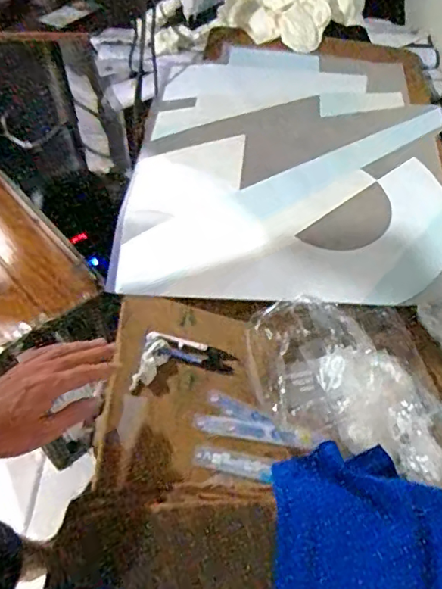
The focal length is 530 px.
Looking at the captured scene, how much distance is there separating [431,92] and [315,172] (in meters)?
0.406

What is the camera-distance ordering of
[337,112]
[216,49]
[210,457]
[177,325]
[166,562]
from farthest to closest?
[216,49]
[337,112]
[177,325]
[210,457]
[166,562]

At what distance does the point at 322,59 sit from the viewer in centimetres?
103.7

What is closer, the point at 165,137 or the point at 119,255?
the point at 119,255

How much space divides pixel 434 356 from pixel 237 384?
10.52 inches

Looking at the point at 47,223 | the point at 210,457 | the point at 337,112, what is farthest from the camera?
the point at 47,223

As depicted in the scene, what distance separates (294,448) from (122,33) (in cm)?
98.3

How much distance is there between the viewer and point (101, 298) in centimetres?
106.1

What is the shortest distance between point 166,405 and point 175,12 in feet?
2.950

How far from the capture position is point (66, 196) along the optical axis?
5.814ft

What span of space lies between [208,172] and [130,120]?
1.324ft

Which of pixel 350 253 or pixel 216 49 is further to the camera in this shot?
pixel 216 49

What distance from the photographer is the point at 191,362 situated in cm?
72.0

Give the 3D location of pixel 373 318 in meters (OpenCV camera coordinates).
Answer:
(0.213, 0.031, 0.730)

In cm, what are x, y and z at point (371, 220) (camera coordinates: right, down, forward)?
(23.2, -11.5, 79.0)

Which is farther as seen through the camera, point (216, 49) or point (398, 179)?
point (216, 49)

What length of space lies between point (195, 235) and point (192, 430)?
27.0 centimetres

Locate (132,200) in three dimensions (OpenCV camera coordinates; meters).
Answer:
(-0.133, -0.147, 0.813)

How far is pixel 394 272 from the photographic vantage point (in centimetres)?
73.5

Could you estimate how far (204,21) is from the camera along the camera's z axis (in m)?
1.130

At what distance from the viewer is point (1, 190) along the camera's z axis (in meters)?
1.219

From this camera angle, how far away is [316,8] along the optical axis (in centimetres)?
105.0

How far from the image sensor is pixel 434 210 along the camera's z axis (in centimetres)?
79.4
